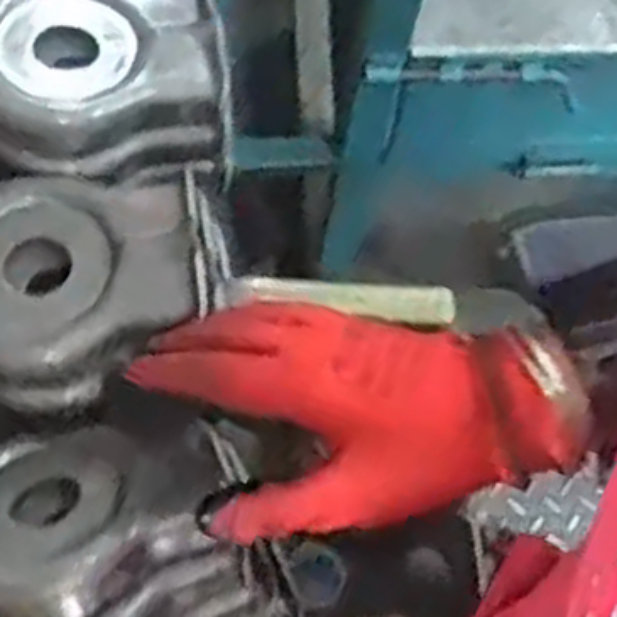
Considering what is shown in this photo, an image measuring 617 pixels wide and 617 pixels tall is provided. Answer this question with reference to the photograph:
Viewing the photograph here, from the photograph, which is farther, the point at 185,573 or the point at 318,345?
the point at 185,573

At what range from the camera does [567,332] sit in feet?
1.44

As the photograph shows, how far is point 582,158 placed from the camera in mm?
1069

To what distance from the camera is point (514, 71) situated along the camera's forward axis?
92.4 centimetres

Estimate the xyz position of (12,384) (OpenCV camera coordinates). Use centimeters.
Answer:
(-12.8, 3.3, 52.3)

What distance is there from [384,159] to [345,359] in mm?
655

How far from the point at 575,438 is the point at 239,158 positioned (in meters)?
0.70

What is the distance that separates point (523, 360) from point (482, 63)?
0.52 meters

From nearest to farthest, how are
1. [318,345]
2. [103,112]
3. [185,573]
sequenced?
[318,345]
[185,573]
[103,112]

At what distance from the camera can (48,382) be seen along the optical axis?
0.52 metres

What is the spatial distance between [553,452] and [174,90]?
0.24m

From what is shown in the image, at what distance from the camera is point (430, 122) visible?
1.03m

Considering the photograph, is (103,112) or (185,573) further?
(103,112)

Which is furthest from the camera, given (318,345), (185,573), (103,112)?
(103,112)

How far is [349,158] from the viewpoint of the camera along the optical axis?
1083 mm

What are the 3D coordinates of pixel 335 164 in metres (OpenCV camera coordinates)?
(0.025, -0.132, 1.093)

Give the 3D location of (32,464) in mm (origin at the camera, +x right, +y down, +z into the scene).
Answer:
(-120, 67, 528)

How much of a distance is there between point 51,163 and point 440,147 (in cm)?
56.5

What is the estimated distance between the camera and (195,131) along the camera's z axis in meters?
0.57

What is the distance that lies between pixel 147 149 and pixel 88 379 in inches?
4.57

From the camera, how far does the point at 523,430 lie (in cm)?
43.3

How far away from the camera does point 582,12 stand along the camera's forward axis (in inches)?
45.13
